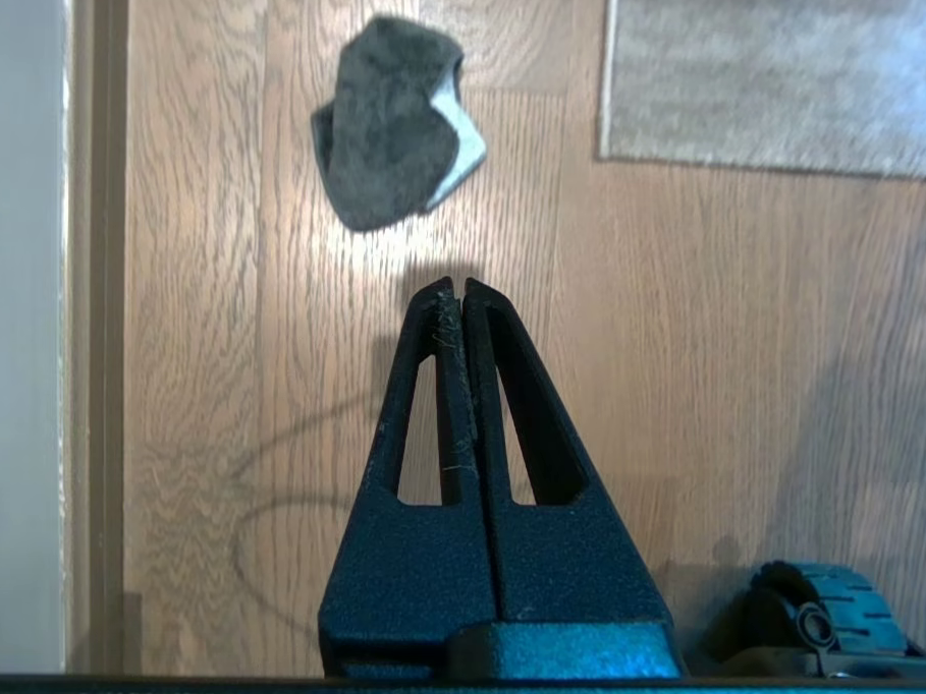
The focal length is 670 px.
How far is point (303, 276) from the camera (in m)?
0.579
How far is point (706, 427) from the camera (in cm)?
59.2
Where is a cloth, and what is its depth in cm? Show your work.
Location: (390, 153)
Opposite edges: (368, 21), (416, 213)
Apparent span = √((416 − 368)² + (213 − 21)²) = 198 px
Real span ≈ 15.3 cm
Depth = focal length × real span / apparent span = 670 × 15.3 / 198 = 51.8 cm
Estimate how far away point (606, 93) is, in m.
0.553
